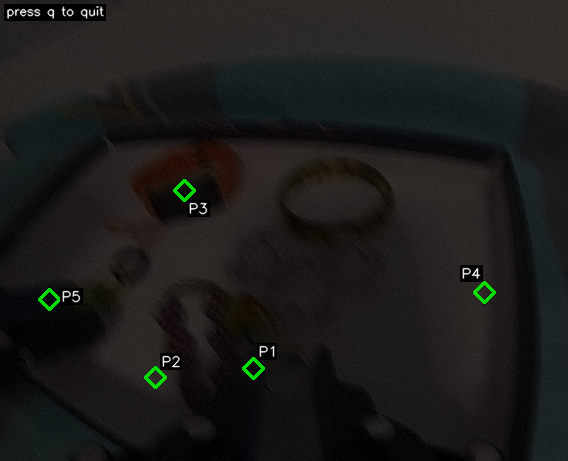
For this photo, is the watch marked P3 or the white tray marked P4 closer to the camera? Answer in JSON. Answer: {"answer": "white tray"}
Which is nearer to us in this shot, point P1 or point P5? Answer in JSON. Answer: {"answer": "point P1"}
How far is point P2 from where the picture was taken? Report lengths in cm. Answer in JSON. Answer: {"answer_cm": 13.2}
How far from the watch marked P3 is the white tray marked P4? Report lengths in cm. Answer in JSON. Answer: {"answer_cm": 16.0}
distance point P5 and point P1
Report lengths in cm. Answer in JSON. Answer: {"answer_cm": 11.5}
